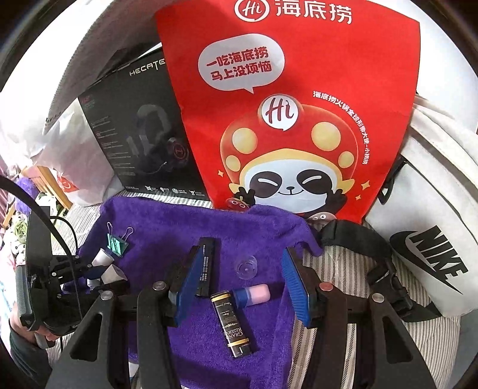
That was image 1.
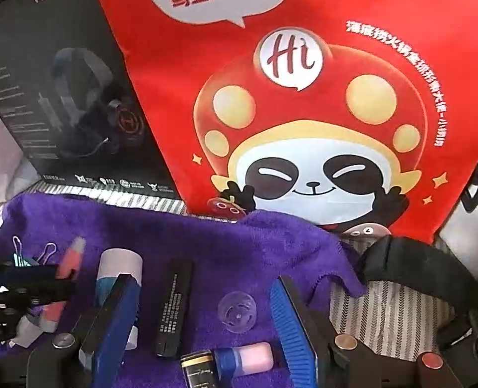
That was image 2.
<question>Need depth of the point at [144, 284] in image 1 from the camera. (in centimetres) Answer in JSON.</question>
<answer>{"value_cm": 20.8}</answer>
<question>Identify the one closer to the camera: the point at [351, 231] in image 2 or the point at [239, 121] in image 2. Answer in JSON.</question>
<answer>{"value": "point at [239, 121] in image 2"}</answer>
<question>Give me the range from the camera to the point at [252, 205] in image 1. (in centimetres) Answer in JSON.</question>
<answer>{"value_cm": 23.9}</answer>
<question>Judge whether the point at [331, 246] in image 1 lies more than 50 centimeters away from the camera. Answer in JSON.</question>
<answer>{"value": false}</answer>
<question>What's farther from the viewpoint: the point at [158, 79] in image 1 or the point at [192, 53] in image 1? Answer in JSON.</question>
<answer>{"value": "point at [158, 79] in image 1"}</answer>
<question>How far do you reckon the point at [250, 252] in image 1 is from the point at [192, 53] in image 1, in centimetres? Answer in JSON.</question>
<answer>{"value_cm": 22.7}</answer>
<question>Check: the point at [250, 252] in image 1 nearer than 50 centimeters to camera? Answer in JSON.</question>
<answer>{"value": true}</answer>
